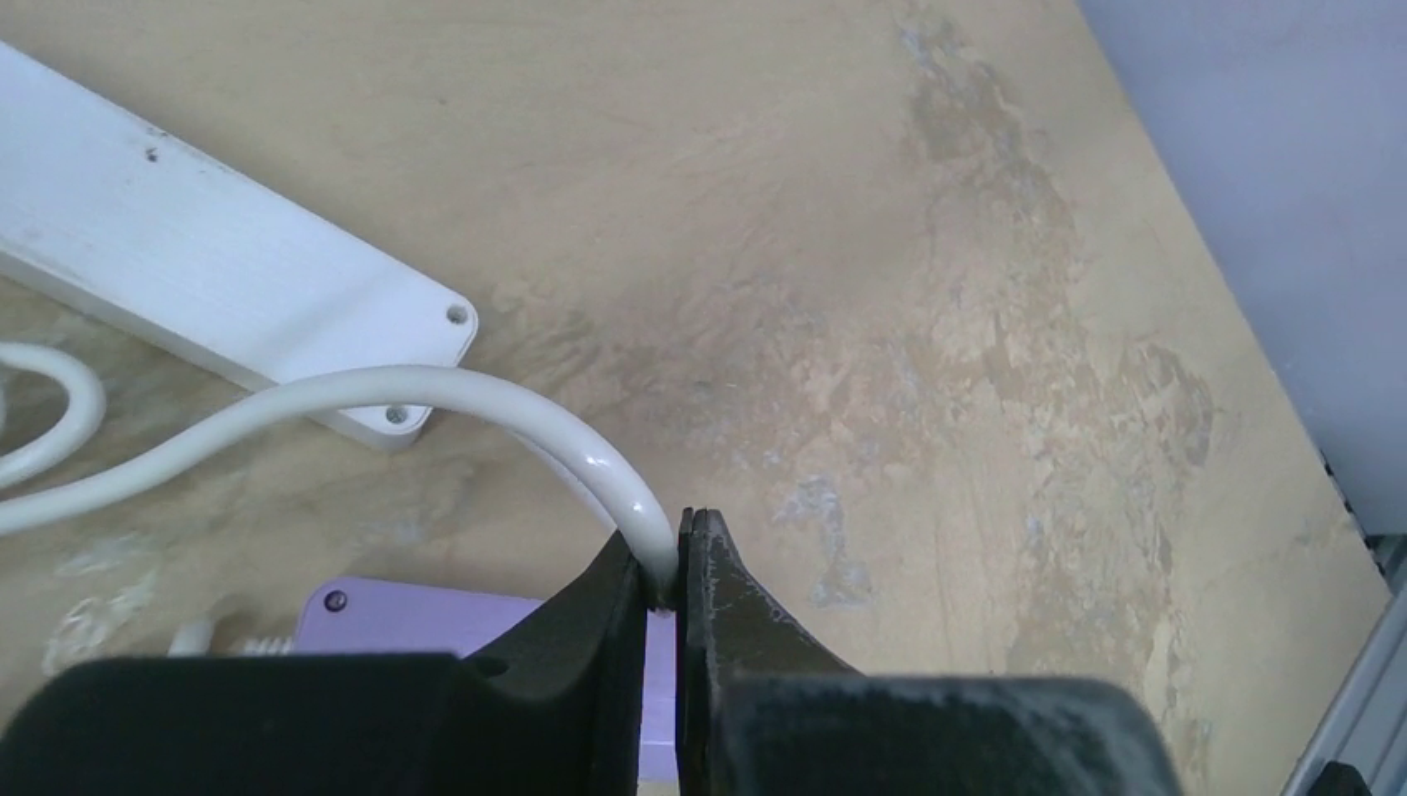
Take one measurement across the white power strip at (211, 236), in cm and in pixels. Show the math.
Physical size: about 5.2 cm
Edge pixels: (153, 342), (245, 176)
Size in pixels = sqrt((245 - 153)^2 + (342 - 176)^2) = 190 px
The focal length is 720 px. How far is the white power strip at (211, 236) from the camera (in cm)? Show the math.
Distance from the camera = focal length * physical size / size in pixels = 720 * 5.2 / 190 = 19.7 cm
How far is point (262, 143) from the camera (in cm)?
23.5
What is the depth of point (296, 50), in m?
0.245
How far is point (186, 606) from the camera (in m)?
0.203
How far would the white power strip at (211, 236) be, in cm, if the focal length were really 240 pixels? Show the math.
Distance from the camera = focal length * physical size / size in pixels = 240 * 5.2 / 190 = 6.6 cm
